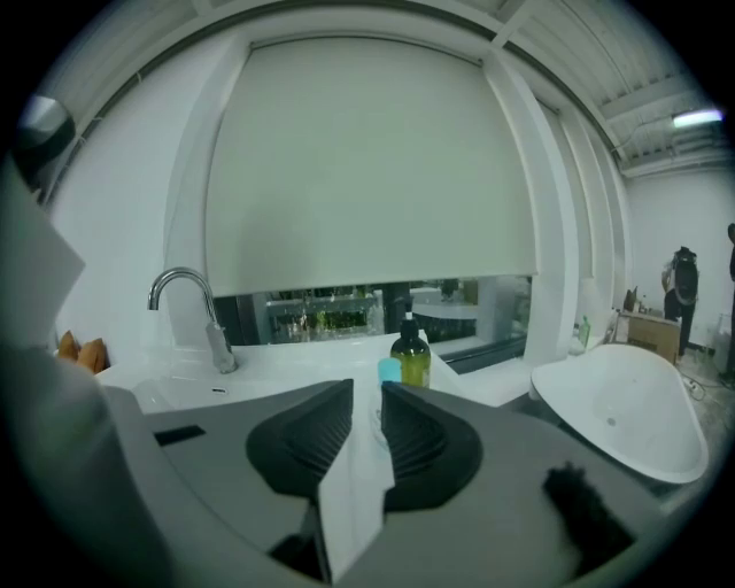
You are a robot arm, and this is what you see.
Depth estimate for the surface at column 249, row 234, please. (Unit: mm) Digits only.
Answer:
510
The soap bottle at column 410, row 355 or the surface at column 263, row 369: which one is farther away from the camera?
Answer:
surface at column 263, row 369
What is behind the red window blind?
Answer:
The blind is pale, not red.
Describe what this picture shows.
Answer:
A fisheye view past dark gripper jaws shows a white sink with a curved metal tap, a pump bottle by a window with a lowered blind, and a white tub in the room to the right.
